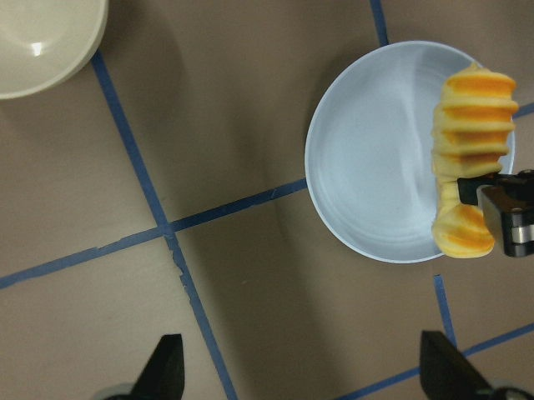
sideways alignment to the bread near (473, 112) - 133 millimeters to the right.
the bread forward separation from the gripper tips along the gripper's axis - 131 millimeters.
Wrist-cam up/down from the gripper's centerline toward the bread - Up.
